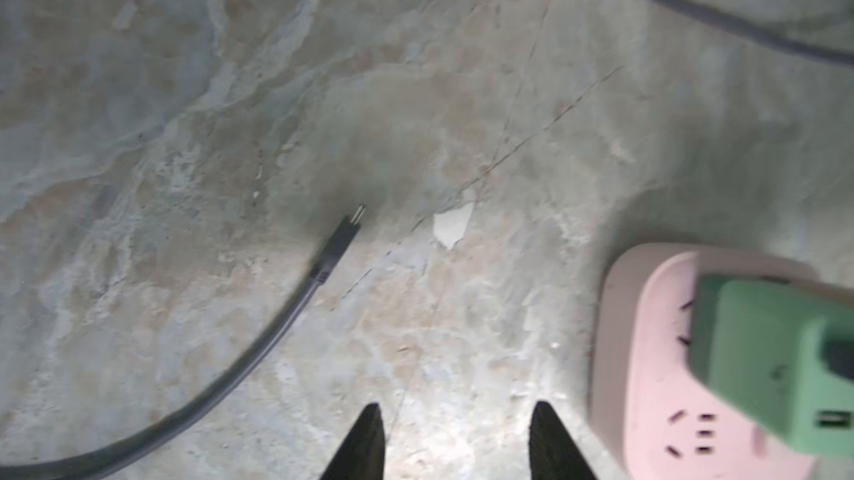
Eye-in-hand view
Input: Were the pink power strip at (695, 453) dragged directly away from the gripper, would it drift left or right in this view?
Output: Right
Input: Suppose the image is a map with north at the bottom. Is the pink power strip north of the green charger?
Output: Yes
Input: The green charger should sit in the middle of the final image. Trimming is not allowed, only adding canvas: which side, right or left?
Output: Right
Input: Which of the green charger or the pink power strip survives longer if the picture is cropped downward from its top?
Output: The pink power strip
